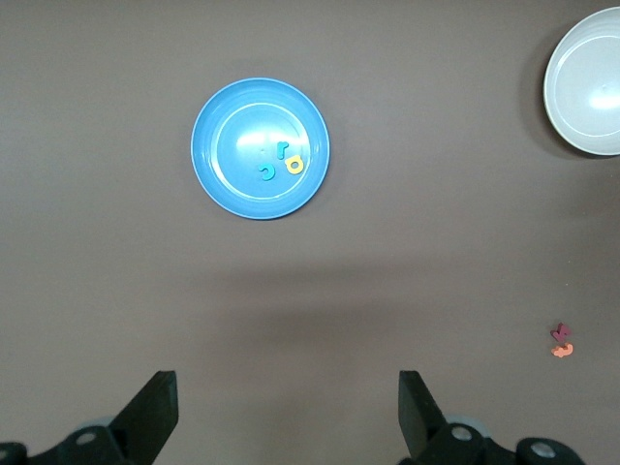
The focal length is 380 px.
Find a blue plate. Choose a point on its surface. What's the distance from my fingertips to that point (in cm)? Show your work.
Where the fingertips would meet: at (289, 378), depth ≈ 16.4 cm
Blue plate: at (259, 136), depth ≈ 54.4 cm
Forward = object depth - fingertip depth = 54.4 - 16.4 = 38.0 cm
Right of the fingertips ≈ -6.8 cm
Down from the fingertips ≈ -20.8 cm
Total distance = √(forward² + right² + down²) = √(38.0² + (-6.8)² + (-20.8)²) = 43.9 cm
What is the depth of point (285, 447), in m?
0.625
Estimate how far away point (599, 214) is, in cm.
57.0
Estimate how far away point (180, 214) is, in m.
0.567
